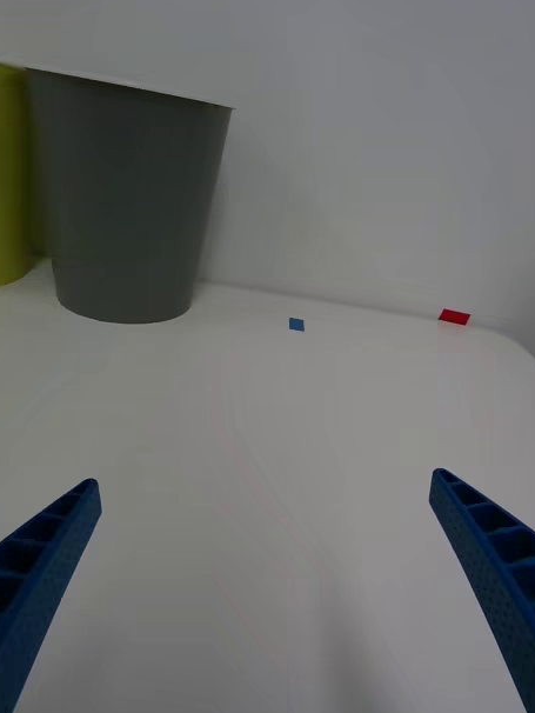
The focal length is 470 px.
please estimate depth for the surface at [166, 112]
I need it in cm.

40.3 centimeters

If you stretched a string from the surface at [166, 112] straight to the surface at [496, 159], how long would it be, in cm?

40.4 centimeters

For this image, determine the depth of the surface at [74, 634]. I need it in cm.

20.4 centimeters

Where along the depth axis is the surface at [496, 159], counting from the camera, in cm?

56.3 centimeters

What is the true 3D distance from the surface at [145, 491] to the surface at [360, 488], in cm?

14.5 centimeters

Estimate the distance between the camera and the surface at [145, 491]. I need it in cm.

28.8 centimeters

